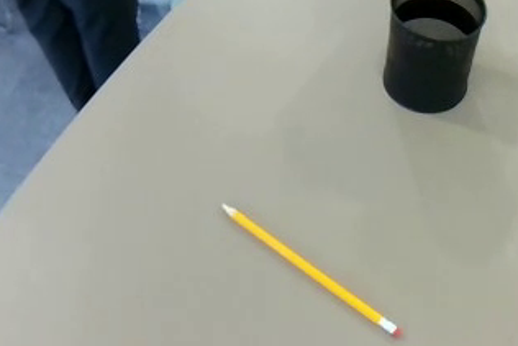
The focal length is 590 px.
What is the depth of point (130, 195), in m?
0.523
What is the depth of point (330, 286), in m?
0.467
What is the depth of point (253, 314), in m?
0.467
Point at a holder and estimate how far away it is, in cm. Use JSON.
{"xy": [435, 41], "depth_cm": 45.1}
